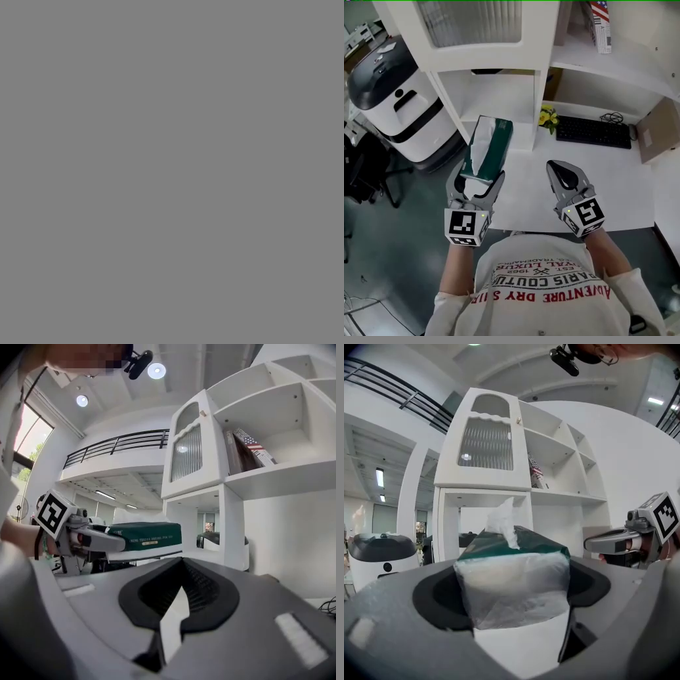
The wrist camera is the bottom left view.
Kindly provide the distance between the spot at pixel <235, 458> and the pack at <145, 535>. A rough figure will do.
0.37 metres.
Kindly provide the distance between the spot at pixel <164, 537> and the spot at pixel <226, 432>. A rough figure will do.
0.47 metres.
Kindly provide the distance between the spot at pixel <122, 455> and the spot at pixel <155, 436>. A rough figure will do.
1.02 metres.
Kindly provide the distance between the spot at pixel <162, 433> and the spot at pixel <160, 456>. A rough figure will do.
1.03 metres.
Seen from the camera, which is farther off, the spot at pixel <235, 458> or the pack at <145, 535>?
The spot at pixel <235, 458>.
